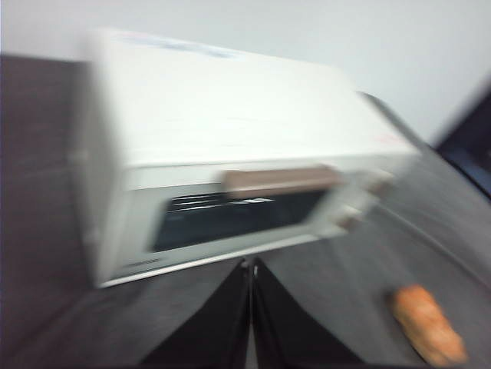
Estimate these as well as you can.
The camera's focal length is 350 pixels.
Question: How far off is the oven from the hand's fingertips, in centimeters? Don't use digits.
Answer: Nineteen centimetres.

